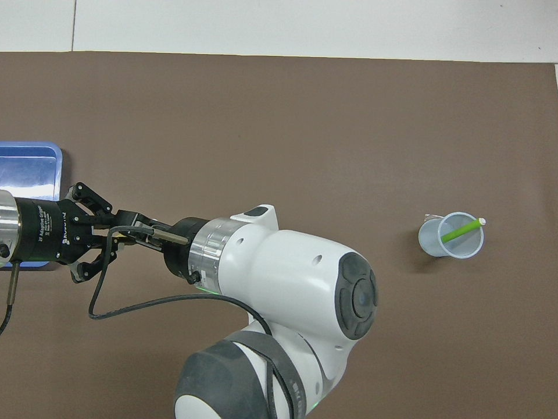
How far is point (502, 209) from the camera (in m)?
0.888
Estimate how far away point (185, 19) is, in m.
0.942
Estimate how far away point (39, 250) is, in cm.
46.0
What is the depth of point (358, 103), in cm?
92.8
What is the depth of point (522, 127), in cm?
91.9
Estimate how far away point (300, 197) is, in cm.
88.8
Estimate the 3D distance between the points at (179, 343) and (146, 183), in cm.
35.5
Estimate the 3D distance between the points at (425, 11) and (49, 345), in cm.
114.1
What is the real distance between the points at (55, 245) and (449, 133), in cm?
86.5
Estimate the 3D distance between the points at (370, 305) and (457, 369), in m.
0.656
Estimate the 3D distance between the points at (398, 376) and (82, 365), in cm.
65.8
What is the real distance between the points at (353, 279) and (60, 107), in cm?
81.2
